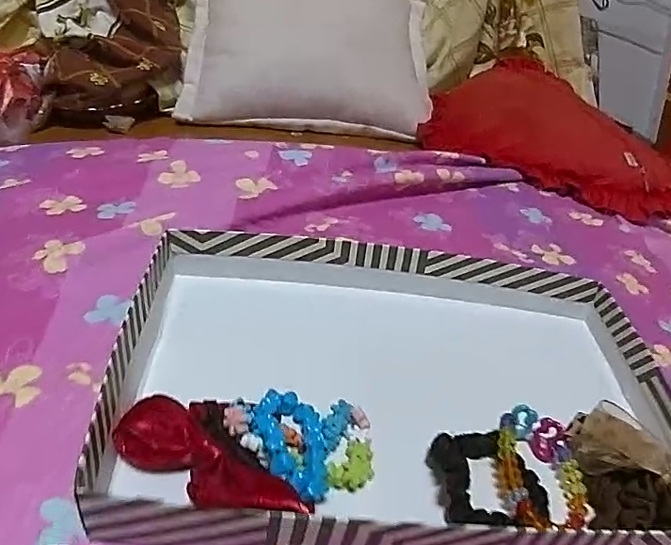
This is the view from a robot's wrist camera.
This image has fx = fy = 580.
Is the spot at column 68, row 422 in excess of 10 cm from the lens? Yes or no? yes
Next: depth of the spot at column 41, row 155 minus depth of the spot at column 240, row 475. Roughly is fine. 40 cm
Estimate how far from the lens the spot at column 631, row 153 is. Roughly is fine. 73 cm
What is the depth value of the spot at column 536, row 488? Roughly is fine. 26 cm
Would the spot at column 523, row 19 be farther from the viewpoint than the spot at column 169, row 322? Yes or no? yes
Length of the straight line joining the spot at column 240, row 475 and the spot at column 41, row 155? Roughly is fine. 55 cm
